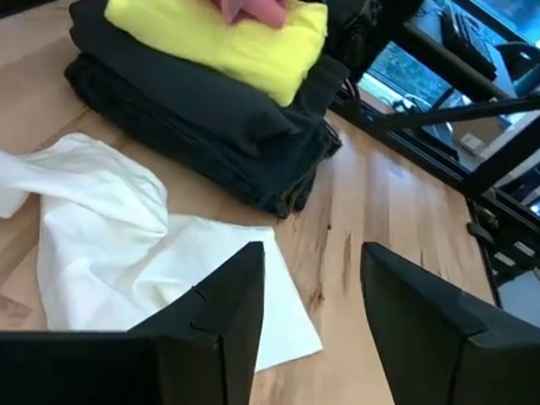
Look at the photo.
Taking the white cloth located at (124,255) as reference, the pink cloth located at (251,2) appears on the right side in the photo.
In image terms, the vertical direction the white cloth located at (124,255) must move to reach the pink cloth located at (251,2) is up.
